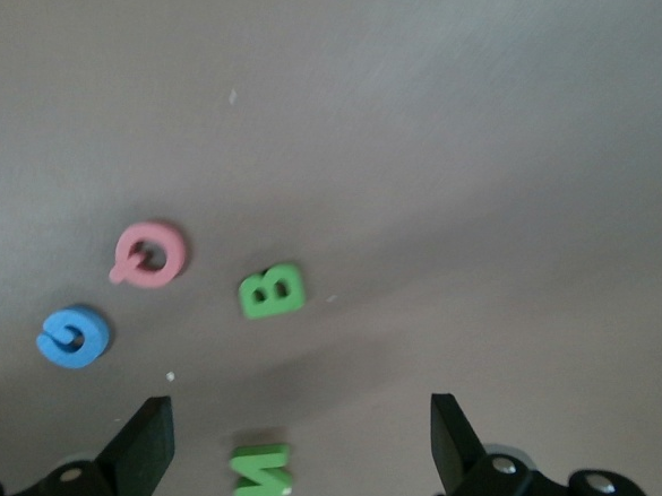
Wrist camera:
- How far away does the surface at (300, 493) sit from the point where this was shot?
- About 0.261 m
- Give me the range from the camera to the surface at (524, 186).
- About 0.227 m
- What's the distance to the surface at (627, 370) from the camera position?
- About 0.254 m
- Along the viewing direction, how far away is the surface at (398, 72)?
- About 0.211 m
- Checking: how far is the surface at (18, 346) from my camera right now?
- About 0.231 m
